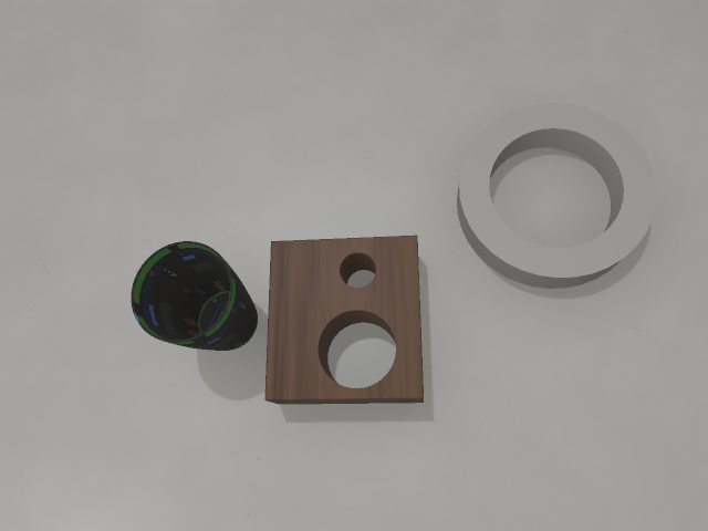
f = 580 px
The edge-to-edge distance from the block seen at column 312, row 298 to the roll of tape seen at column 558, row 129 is 3.1 cm.
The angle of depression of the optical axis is 72°.
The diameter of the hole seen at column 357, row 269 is 2.1 cm.
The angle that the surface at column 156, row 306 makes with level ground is 85°.
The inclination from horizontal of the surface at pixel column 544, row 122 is 0°.
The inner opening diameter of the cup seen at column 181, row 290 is 5.0 cm.
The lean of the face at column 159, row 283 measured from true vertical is 4°.
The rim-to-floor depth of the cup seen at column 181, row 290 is 7.4 cm.
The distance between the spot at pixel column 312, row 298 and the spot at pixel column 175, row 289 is 7.9 cm.
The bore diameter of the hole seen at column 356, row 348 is 4.2 cm.
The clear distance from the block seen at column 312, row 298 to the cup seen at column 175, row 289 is 1.1 cm.
